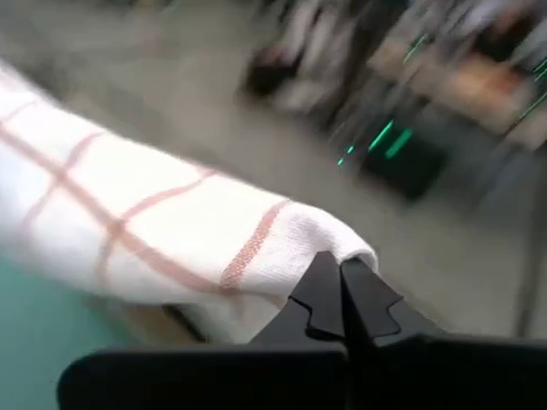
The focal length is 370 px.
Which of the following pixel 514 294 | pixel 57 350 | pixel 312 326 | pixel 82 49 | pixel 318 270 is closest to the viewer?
pixel 312 326

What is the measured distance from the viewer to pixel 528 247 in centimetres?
242.2

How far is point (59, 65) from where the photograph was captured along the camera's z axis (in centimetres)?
281.5

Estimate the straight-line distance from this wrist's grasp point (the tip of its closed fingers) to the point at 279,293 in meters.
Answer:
0.039

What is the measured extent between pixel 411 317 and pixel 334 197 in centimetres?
235.2

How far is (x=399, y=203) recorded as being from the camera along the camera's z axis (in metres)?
2.482

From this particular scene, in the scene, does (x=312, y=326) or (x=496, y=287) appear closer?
(x=312, y=326)

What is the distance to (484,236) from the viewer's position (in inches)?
94.89

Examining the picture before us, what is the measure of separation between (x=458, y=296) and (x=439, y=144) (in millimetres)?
979

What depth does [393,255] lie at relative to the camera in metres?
2.046

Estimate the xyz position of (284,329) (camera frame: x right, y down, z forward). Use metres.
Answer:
(0.002, 0.021, 0.063)

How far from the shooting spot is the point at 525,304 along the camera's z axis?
6.513 feet

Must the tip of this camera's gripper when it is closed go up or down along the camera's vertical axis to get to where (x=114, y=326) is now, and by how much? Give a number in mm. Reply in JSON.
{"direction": "down", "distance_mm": 178}

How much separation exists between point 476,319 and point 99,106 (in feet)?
8.626

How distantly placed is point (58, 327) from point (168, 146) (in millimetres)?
1943

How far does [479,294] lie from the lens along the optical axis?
1971mm

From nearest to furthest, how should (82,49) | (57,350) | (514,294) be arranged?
(57,350) → (514,294) → (82,49)

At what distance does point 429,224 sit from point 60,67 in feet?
9.278

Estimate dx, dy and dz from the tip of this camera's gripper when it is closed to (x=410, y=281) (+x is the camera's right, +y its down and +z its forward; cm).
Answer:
(70.7, 38.5, 180.7)

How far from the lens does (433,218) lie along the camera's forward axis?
2.426 meters

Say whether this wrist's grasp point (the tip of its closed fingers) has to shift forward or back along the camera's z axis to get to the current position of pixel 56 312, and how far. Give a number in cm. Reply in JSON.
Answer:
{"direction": "forward", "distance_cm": 50.1}

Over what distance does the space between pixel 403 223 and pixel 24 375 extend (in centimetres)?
212.5

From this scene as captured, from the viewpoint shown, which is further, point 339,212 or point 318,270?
point 339,212

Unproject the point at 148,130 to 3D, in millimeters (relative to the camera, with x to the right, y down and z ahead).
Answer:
(-815, -490, 2498)

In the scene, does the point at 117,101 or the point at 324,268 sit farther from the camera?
the point at 117,101

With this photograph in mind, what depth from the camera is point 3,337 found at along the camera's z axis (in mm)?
563

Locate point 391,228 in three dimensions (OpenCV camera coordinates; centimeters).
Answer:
(72.4, 14.3, 224.3)
